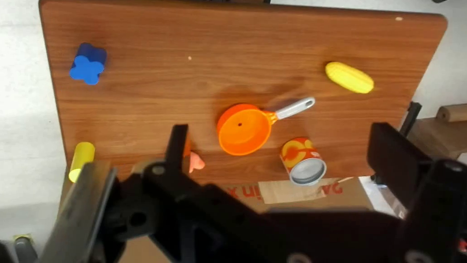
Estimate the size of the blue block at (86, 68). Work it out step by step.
Physical span: about 4.7 cm
Edges: (83, 80), (94, 47)
Apparent span = sqrt((94 - 83)^2 + (80 - 47)^2) = 35 px
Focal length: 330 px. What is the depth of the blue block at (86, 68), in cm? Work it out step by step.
Distance = focal length * physical span / apparent span = 330 * 4.7 / 35 = 44.3 cm
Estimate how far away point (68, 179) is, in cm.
51.2
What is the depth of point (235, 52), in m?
0.482
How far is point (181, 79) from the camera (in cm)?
49.2
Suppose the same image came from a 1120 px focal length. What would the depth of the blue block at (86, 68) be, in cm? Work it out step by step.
Distance = focal length * physical span / apparent span = 1120 * 4.7 / 35 = 150.4 cm
